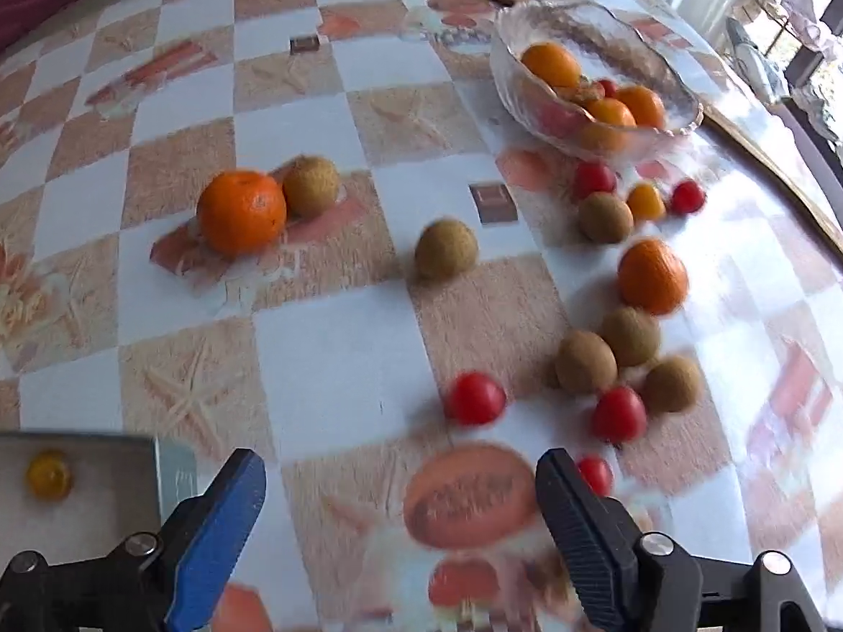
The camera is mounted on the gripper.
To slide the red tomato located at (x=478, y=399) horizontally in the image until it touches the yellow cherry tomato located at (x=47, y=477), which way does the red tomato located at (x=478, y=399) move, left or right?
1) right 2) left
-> 2) left
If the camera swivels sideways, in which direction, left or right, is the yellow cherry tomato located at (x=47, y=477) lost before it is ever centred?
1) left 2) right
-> 2) right
